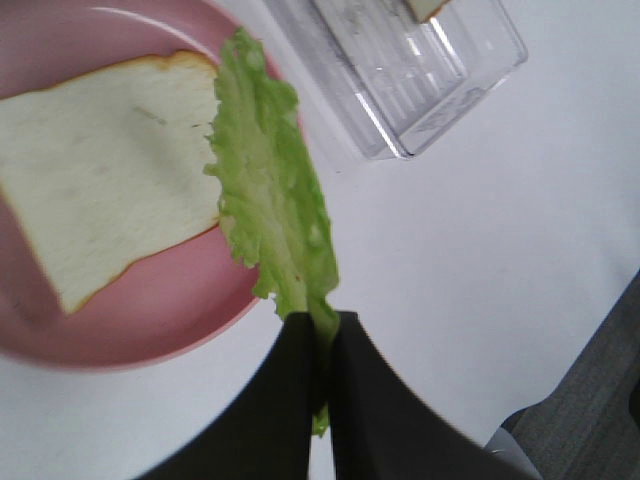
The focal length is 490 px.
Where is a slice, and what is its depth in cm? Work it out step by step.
Location: (105, 150)
Edges: (89, 73), (147, 255)
Size in pixels = √((147 − 89)² + (255 − 73)²) = 191 px
Physical size ≈ 9.9 cm
Distance = focal length × physical size / size in pixels = 490 × 9.9 / 191 = 25.4 cm
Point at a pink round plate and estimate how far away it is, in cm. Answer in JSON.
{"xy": [178, 295], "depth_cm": 28.3}
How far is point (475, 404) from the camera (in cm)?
37.9
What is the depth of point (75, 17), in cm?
27.0
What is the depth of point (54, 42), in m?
0.27
